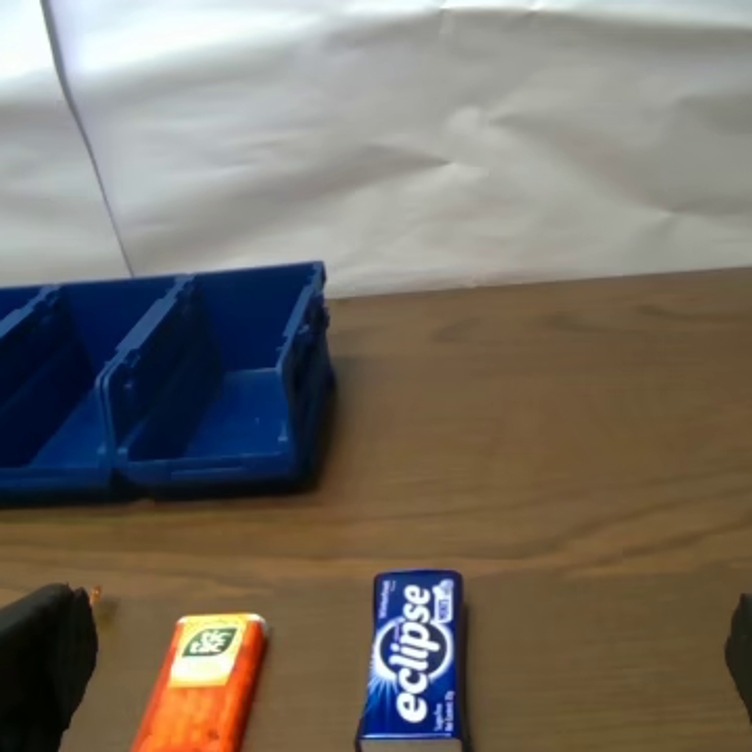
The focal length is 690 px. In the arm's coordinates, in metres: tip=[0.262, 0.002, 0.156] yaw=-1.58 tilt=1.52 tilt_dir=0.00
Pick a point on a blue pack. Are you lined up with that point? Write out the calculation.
Blue pack: pixel (414, 688)
Spot straight below the gripper: below the image
Error right in the image ≈ -0.019 m
Error up in the image ≈ 0.089 m
Image right, in the arm's axes = (cos(yaw), sin(yaw)) = (cos(-1.58), sin(-1.58)) = (-0.009, -1.000)
Image up, in the arm's axes = (-sin(yaw), cos(yaw)) = (1.000, -0.009)
Move = error right * image right + error up * image up = -0.019 * (-0.009, -1.000) + 0.089 * (1.000, -0.009) = (0.089, 0.018) m
New position = tip + move = (0.262, 0.002) + (0.089, 0.018) = (0.351, 0.020) m
Distance to move = sqrt(0.089^2 + 0.018^2) = 0.091 m
Lined up (within 0.02 m)? 0.091 >= 0.02, so no
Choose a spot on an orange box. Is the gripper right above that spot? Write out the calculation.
Orange box: pixel (197, 713)
Spot straight below the gripper: below the image
Error right in the image ≈ -0.103 m
Error up in the image ≈ 0.086 m
Image right, in the arm's axes = (cos(yaw), sin(yaw)) = (cos(-1.58), sin(-1.58)) = (-0.009, -1.000)
Image up, in the arm's axes = (-sin(yaw), cos(yaw)) = (1.000, -0.009)
Move = error right * image right + error up * image up = -0.103 * (-0.009, -1.000) + 0.086 * (1.000, -0.009) = (0.087, 0.102) m
New position = tip + move = (0.262, 0.002) + (0.087, 0.102) = (0.349, 0.104) m
Distance to move = sqrt(0.087^2 + 0.102^2) = 0.134 m
Lined up (within 0.02 m)? 0.134 >= 0.02, so no
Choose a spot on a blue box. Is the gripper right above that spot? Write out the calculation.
Blue box: pixel (122, 385)
Spot straight below the gripper: below the image
Error right in the image ≈ -0.180 m
Error up in the image ≈ 0.249 m
Image right, in the arm's axes = (cos(yaw), sin(yaw)) = (cos(-1.58), sin(-1.58)) = (-0.009, -1.000)
Image up, in the arm's axes = (-sin(yaw), cos(yaw)) = (1.000, -0.009)
Move = error right * image right + error up * image up = -0.180 * (-0.009, -1.000) + 0.249 * (1.000, -0.009) = (0.251, 0.178) m
New position = tip + move = (0.262, 0.002) + (0.251, 0.178) = (0.513, 0.180) m
Distance to move = sqrt(0.251^2 + 0.178^2) = 0.308 m
Lined up (within 0.02 m)? 0.308 >= 0.02, so no
